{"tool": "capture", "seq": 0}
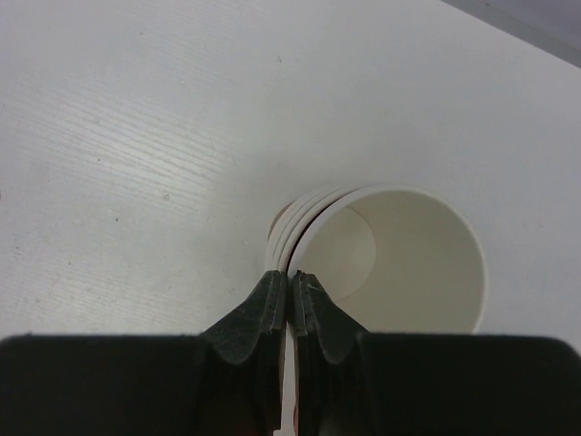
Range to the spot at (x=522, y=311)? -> 32.4 centimeters
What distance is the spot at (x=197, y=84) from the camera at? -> 26.9 centimeters
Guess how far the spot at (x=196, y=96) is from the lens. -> 26.9 centimeters
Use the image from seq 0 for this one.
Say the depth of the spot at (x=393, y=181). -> 29.6 centimeters
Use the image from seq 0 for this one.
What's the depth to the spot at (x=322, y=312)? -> 9.7 centimeters
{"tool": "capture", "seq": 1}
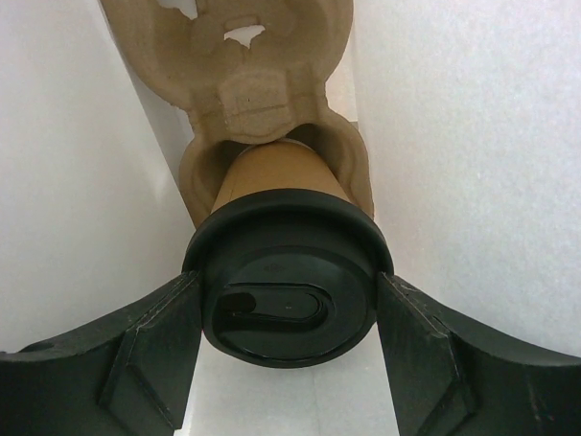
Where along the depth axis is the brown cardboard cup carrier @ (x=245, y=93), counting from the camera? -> 19.6 centimeters
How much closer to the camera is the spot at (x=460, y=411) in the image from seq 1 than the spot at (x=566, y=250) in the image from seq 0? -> 25.0 centimeters
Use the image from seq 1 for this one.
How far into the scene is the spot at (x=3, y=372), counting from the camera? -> 4.5 centimeters
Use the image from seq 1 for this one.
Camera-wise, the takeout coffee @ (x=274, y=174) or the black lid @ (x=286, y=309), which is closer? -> the black lid
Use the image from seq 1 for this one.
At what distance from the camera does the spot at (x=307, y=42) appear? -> 18.6 centimeters
